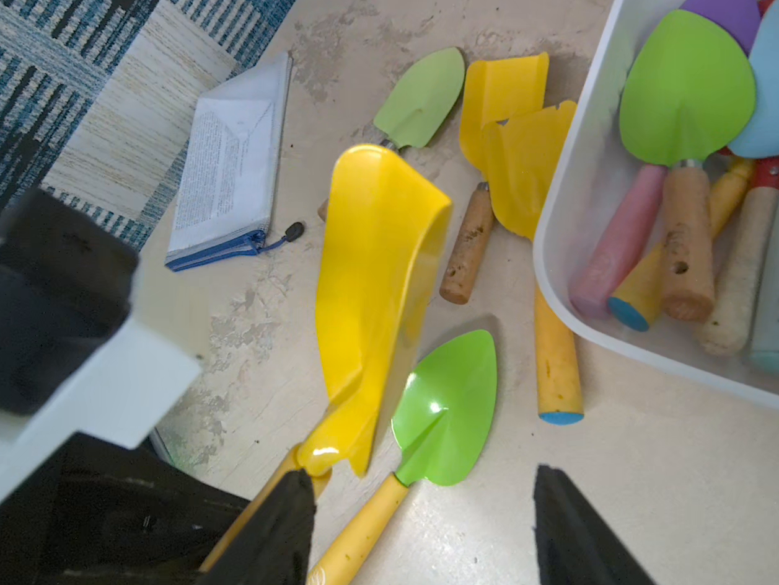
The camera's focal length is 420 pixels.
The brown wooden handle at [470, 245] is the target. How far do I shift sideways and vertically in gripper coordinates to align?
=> The alignment correction needed for the brown wooden handle at [470, 245] in the gripper frame is 3.4 centimetres to the right and 3.7 centimetres down.
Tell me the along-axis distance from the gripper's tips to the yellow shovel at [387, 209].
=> Still 5.9 centimetres.
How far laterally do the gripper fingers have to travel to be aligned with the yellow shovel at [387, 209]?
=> 1.1 centimetres to the left to line up with the yellow shovel at [387, 209].
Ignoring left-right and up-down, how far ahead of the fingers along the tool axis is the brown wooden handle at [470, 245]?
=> 20.8 centimetres.
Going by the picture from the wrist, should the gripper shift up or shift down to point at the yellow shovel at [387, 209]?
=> Up, as the camera sees it.
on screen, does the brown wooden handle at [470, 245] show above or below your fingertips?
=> In the picture, the brown wooden handle at [470, 245] is above the fingertips.
